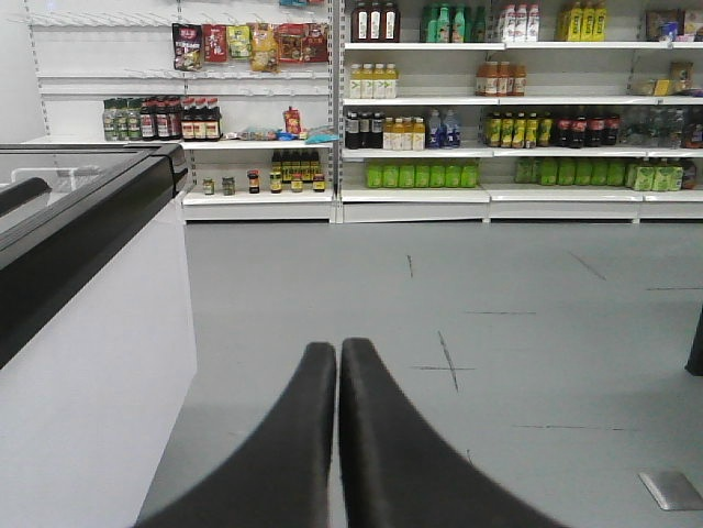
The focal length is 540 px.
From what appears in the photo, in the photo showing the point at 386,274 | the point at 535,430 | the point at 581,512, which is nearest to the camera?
the point at 581,512

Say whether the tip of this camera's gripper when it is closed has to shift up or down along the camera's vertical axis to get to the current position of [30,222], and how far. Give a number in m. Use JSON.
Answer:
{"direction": "up", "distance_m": 0.050}

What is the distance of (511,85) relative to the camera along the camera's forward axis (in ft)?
10.38

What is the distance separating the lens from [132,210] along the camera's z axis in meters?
0.79

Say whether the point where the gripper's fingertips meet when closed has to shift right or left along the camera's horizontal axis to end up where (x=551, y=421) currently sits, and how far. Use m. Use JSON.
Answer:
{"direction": "right", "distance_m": 0.597}

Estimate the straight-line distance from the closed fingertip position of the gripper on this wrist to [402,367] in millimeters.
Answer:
1716

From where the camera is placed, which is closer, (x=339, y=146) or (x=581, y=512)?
(x=581, y=512)

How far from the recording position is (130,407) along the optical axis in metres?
0.79

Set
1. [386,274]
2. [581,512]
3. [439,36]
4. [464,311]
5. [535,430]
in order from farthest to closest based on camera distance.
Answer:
1. [439,36]
2. [386,274]
3. [464,311]
4. [535,430]
5. [581,512]

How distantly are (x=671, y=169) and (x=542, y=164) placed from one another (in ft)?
2.32

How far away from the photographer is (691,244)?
9.418 ft

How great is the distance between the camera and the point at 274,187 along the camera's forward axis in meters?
3.23

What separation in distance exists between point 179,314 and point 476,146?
8.520ft

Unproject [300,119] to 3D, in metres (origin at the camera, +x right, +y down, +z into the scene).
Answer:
(-0.236, -0.761, 3.380)

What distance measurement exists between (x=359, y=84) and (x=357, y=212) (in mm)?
727

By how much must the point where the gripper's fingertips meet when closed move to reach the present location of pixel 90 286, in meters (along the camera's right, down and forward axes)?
(-0.304, 0.025, 0.549)

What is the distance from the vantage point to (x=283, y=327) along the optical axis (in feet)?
6.66

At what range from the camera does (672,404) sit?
1.61m

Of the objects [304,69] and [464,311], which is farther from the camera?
[304,69]

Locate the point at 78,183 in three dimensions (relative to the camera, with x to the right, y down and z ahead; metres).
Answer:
(-0.449, -0.101, 0.946)

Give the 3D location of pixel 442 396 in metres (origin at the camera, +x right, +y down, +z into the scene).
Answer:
(0.312, 0.466, 1.636)

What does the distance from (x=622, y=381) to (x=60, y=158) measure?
167.1 centimetres

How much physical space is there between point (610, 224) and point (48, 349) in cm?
321.3

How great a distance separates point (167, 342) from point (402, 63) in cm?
268.6

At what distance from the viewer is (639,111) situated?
10.871ft

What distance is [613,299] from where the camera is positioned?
2.26 m

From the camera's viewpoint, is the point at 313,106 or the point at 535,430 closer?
the point at 535,430
